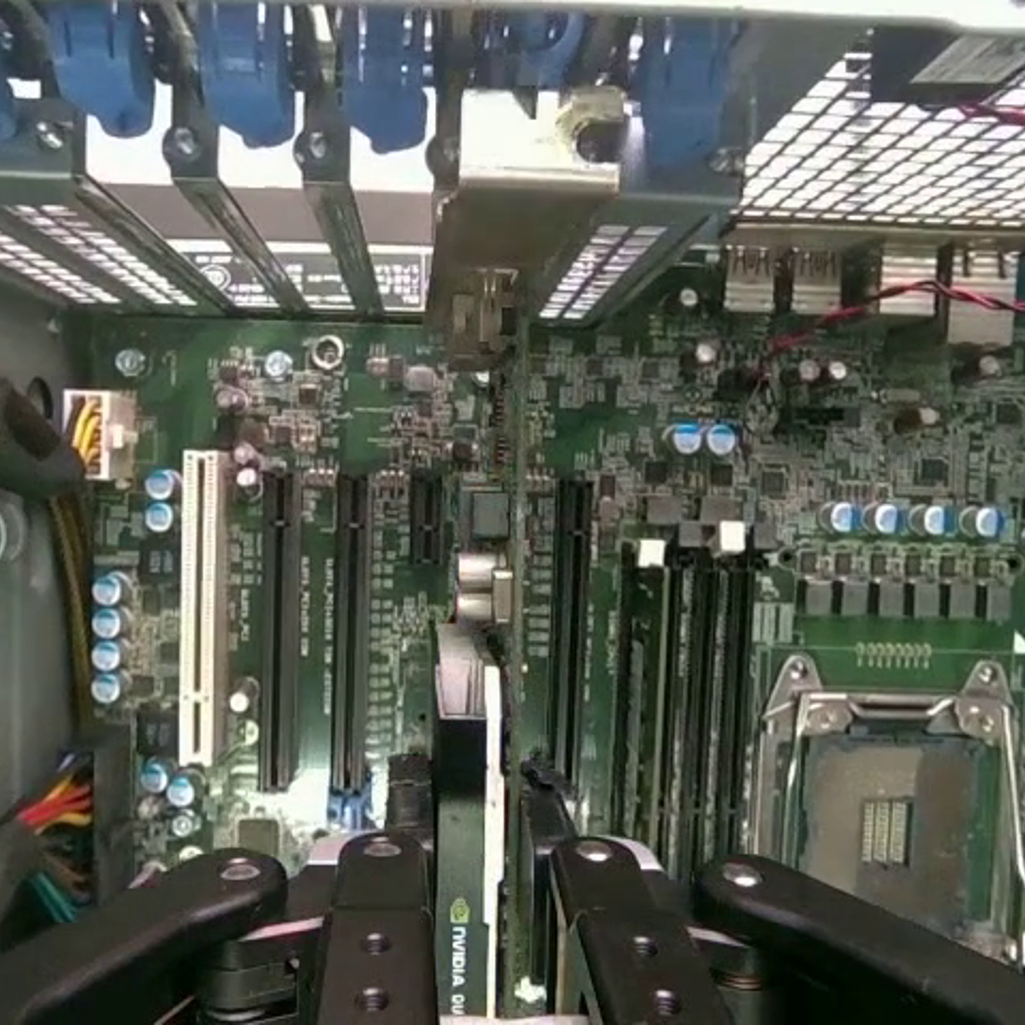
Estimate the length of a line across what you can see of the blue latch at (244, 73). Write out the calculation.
Physical size ≈ 1.2 cm
Opposite edges: (202, 77), (289, 69)
Size in pixels = √((289 − 202)² + (77 − 69)²) = 87 px
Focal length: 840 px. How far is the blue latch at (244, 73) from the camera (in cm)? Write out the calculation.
Distance from the camera = focal length × physical size / size in pixels = 840 × 1.2 / 87 = 11.6 cm
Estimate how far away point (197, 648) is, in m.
0.229
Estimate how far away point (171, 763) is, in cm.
24.0
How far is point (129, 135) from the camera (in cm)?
12.5
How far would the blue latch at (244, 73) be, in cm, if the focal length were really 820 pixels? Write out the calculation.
Distance from the camera = focal length × physical size / size in pixels = 820 × 1.2 / 87 = 11.3 cm
